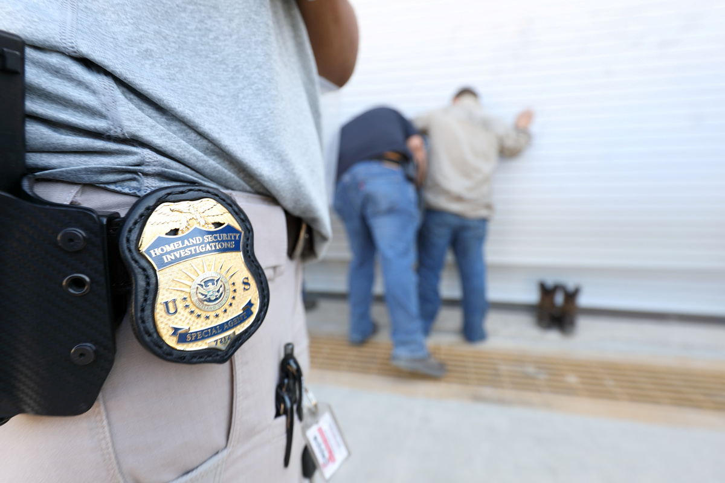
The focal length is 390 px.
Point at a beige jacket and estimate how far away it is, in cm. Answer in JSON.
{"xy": [465, 156], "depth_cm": 242.9}
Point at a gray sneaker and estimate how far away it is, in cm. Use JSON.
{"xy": [420, 366], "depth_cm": 210.5}
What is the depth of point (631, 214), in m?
2.536
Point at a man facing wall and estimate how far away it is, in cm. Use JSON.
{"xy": [461, 200], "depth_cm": 246.9}
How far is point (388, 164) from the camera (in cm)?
223.2
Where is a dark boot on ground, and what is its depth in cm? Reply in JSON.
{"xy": [568, 311], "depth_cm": 262.6}
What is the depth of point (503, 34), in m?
2.338
